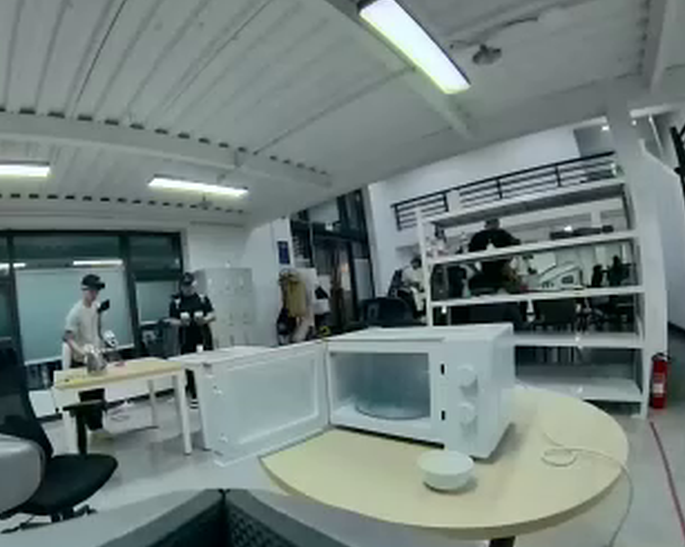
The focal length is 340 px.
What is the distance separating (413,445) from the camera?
2.529 ft

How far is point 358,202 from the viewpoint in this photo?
6.567m

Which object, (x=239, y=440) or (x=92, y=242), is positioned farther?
(x=92, y=242)

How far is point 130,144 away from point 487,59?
9.227 feet

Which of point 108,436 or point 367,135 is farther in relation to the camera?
point 367,135

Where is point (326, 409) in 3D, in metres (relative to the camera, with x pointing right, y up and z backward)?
(-0.030, -0.375, -0.903)

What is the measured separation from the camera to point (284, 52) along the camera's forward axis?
7.393 feet

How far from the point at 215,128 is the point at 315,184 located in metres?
1.823

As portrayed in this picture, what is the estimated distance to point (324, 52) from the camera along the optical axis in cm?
235.0

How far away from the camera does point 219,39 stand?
1939 mm

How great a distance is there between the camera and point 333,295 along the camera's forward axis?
607.4 cm

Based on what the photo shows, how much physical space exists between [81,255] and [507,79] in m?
5.259

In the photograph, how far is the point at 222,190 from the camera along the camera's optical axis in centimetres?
355.8

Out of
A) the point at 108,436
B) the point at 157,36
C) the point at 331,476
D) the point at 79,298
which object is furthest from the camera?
the point at 79,298

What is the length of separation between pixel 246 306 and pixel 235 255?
2.729 feet

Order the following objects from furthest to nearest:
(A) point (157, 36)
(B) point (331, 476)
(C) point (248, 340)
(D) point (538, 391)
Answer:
(C) point (248, 340)
(A) point (157, 36)
(D) point (538, 391)
(B) point (331, 476)

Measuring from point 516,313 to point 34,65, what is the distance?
4802 millimetres

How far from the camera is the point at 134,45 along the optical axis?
5.632 ft

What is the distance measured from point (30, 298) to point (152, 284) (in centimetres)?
176.5

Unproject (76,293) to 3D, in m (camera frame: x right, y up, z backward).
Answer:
(-3.446, -0.182, -3.531)

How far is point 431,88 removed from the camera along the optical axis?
286.9 cm

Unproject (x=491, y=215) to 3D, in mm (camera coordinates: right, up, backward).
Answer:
(1542, 601, -3592)

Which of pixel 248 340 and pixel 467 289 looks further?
pixel 248 340
